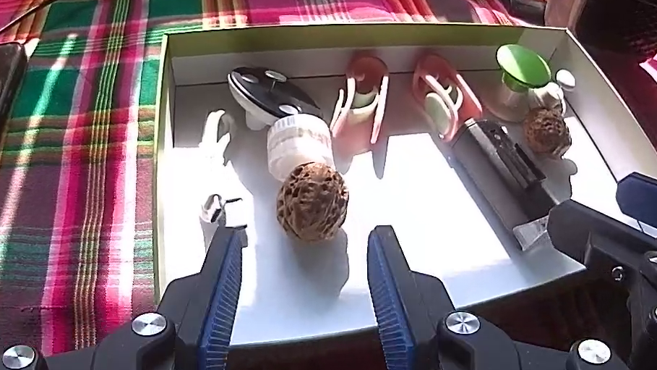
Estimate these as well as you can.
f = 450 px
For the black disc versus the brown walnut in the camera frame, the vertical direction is up.
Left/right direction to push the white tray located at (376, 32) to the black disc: left.
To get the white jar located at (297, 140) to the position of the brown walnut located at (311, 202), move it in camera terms 0.01 meters right, 0.02 meters down and 0.02 meters back.
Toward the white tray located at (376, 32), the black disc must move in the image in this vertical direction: up.
